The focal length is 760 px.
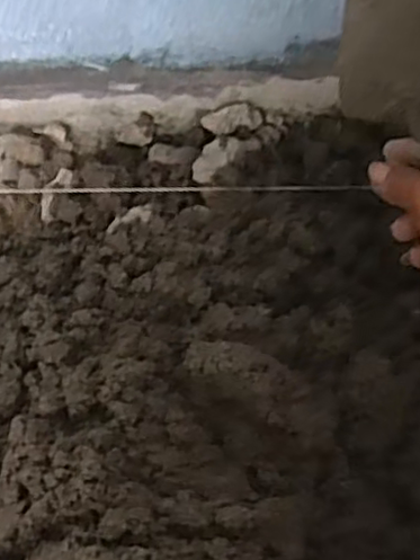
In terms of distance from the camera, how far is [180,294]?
50.7cm

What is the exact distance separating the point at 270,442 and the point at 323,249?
158 mm

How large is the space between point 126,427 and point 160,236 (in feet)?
0.591

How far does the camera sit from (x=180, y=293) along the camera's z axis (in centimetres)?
50.7

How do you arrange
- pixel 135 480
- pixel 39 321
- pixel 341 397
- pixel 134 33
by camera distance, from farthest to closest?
pixel 134 33 → pixel 39 321 → pixel 341 397 → pixel 135 480

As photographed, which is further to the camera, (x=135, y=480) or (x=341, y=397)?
(x=341, y=397)

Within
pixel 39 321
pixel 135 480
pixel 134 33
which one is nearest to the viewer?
pixel 135 480

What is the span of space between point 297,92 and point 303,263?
0.545 feet

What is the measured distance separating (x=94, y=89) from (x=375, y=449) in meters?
0.352

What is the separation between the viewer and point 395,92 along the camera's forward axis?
0.490m

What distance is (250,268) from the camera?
527 mm

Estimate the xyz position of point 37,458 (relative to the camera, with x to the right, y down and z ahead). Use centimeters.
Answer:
(-9.2, 9.6, 40.1)

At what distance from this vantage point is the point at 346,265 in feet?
1.768

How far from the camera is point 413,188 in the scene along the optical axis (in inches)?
17.90

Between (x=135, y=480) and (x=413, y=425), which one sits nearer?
(x=135, y=480)

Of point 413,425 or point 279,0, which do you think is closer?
point 413,425

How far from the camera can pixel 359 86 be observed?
0.487m

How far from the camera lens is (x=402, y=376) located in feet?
1.544

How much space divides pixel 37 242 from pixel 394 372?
27.8cm

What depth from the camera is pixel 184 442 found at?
1.377 ft

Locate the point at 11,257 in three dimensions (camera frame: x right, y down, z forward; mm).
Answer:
(-145, -16, 552)

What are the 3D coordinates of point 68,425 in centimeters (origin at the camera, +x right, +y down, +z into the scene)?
(-8.1, 8.3, 42.8)

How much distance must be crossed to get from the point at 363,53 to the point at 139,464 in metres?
0.281
